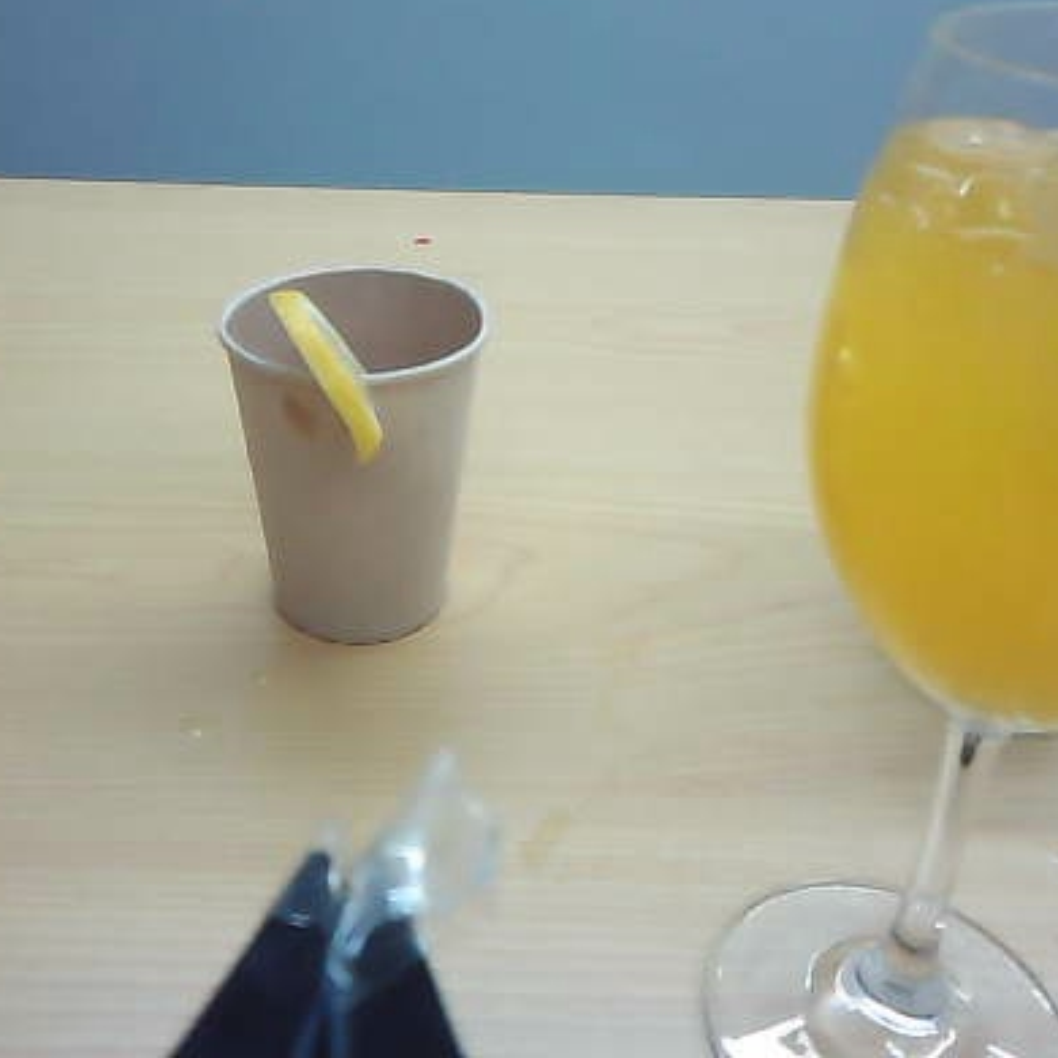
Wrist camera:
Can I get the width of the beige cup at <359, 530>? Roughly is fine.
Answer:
59 millimeters.
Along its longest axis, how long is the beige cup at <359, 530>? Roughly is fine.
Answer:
109 millimeters.
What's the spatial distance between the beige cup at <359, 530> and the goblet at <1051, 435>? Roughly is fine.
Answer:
209 millimeters.
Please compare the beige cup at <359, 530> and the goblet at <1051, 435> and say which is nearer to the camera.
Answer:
The goblet.
